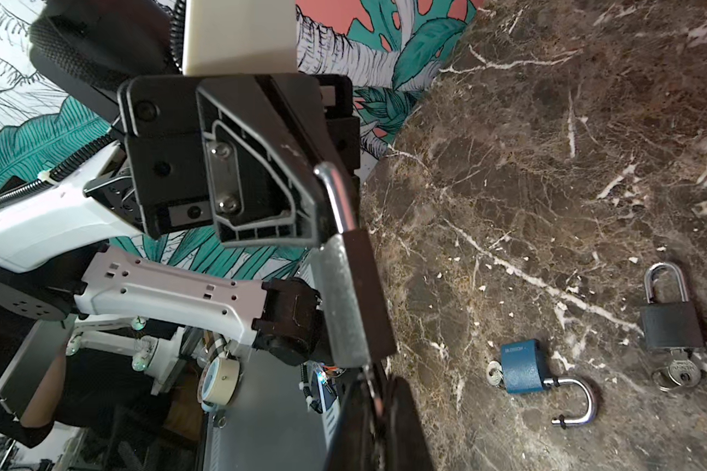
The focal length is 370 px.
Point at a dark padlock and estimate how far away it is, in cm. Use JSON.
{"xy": [670, 324], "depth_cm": 24.4}
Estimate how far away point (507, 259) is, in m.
0.39
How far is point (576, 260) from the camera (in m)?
0.33
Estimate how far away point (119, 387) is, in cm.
115.8
